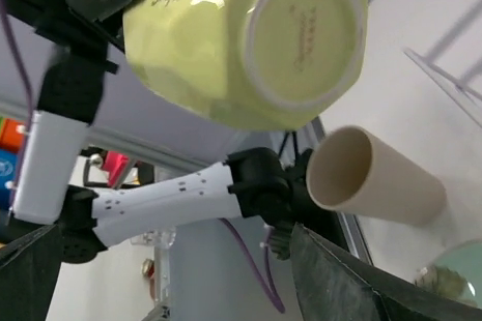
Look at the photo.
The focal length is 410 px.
Measured across, the tan cup at (358, 166) comes to 74 mm.
A ruler laid along the tan cup at (358, 166) would read about 142 mm.
